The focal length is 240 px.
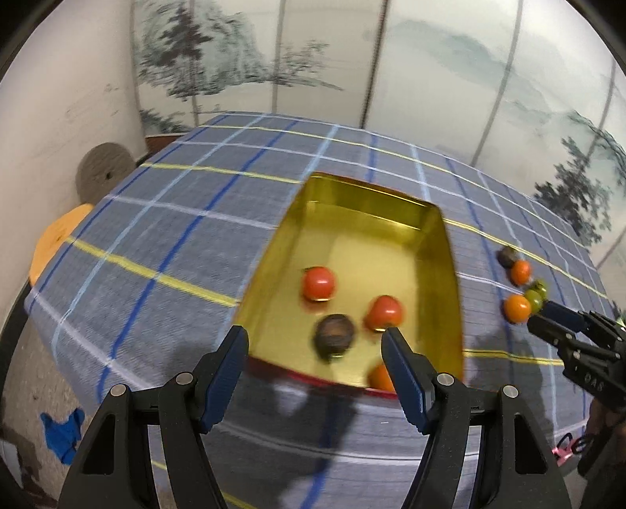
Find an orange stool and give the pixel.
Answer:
(55,243)

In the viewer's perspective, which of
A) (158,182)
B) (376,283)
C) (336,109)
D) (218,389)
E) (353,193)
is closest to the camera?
(218,389)

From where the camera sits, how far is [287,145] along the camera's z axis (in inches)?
17.94

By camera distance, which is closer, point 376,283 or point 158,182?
point 376,283

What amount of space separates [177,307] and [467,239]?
1.296 ft

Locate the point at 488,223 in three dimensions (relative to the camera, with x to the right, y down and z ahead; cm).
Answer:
(32.5, -6.1, 36.4)

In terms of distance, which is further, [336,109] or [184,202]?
[336,109]

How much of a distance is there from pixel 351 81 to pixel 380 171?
2.026 feet

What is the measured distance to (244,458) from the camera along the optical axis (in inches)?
4.96

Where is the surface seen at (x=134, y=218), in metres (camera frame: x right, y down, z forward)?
(-0.257, -0.055, 0.279)

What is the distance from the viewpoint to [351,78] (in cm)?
75.1

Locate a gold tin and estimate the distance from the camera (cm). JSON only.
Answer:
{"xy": [363, 239], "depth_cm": 28.9}

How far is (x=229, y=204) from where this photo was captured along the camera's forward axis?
1.020 ft

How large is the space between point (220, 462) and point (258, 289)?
0.15 m

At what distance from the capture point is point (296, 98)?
946 millimetres

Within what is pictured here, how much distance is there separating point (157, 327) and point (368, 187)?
28.2 centimetres

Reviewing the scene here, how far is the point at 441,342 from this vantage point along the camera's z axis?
7.54 inches

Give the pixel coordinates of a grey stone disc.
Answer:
(102,172)

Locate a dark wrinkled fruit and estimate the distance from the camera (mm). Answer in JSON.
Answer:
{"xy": [332, 334], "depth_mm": 182}

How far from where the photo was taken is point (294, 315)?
21.4cm

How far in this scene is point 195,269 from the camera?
23.5cm
